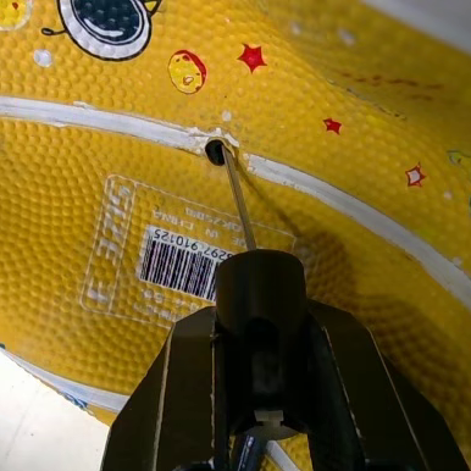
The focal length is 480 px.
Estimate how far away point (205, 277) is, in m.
0.109
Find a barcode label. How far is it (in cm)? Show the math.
Pixel: (178, 262)
Edge pixels: (173, 290), (190, 237)
Size in pixels = sqrt((190 - 173)**2 + (290 - 237)**2) = 56 px
True size ~ 1.2 cm
Distance = focal length * true size / size in pixels = 480 * 1.2 / 56 = 10.3 cm
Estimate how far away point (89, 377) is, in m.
0.105
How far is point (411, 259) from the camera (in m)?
0.090
